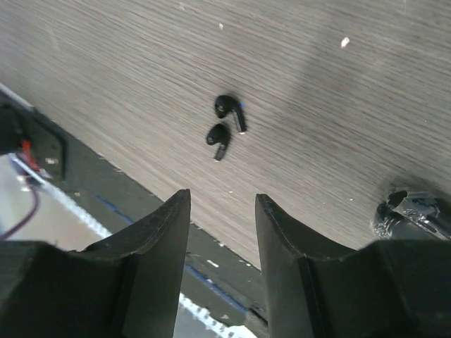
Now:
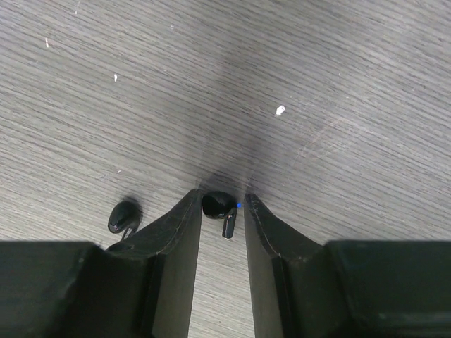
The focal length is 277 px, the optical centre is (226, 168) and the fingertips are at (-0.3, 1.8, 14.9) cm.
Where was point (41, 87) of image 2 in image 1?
[175, 38]
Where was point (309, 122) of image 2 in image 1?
[372, 51]
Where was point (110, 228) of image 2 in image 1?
[207, 140]
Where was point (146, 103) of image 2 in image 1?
[240, 44]
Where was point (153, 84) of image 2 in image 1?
[245, 28]
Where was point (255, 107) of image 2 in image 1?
[322, 41]
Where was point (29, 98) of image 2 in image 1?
[169, 46]
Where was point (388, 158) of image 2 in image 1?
out of view
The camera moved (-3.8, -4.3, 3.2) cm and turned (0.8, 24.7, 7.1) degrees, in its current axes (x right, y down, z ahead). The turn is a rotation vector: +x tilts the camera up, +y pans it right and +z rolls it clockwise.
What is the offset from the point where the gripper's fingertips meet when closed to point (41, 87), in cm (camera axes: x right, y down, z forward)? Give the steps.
In image 1: (175, 38)
Lens distortion: small
Without the rotation = (175, 38) rotated by (-0.8, -24.7, -7.1) degrees = (11, 32)
Parallax in y = 32 - 87 = -55 px
Pixels from centre = 32 - 168 = -136 px
Depth = (focal length * move down - pixels from centre * move ahead) / parallax = (277 * (-4.3) - (-136) * 3.2) / (-55) = (-1191.1 - (-435.2)) / (-55) = -755.9 / (-55) = 13.7 cm
Right of the camera ~ -9.3 cm
Down from the camera ~ -4.1 cm
From the fingertips = (right, down, depth) - fingertips = (-9.3, -4.1, 13.7) - (-0.3, 1.8, 14.9) = (-9.0, -5.9, -1.2) cm
If I closed now, would that point be between the fingertips? no
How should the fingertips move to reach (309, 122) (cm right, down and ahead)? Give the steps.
In image 1: (372, 51)
Lens distortion: small
Without the rotation = (372, 51) rotated by (-0.8, -24.7, -7.1) degrees = (228, 59)
Parallax in x = 228 - 309 = -81 px
Pixels from centre = 228 - 226 = 2 px
Depth = (focal length * move right - pixels from centre * move ahead) / parallax = (277 * (-3.8) - 2 * 3.2) / (-81) = (-1052.6 - 6.4) / (-81) = -1059 / (-81) = 13.1 cm
Right of the camera = (x - centre x) * depth / focal length = (309 - 226) * 13.1 / 277 = 3.9 cm
Down from the camera = (y - centre y) * depth / focal length = (122 - 168) * 13.1 / 277 = -2.2 cm
From the fingertips = (right, down, depth) - fingertips = (3.9, -2.2, 13.1) - (-0.3, 1.8, 14.9) = (4.2, -4.0, -1.8) cm
If I closed now, would that point be between the fingertips? no
